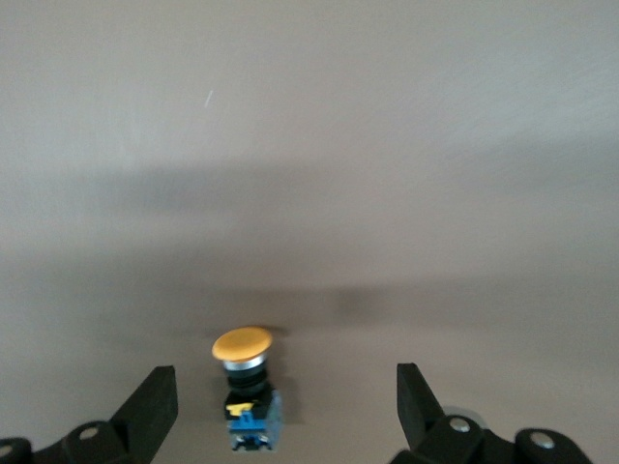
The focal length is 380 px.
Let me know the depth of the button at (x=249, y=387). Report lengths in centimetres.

around 25.4 cm

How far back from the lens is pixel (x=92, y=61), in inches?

around 9.6 in

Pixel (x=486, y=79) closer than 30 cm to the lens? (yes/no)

yes

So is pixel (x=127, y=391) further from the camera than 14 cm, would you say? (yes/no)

yes

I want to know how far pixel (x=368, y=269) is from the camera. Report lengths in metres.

around 0.256 m

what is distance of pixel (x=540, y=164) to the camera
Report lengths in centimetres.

around 22.9 cm

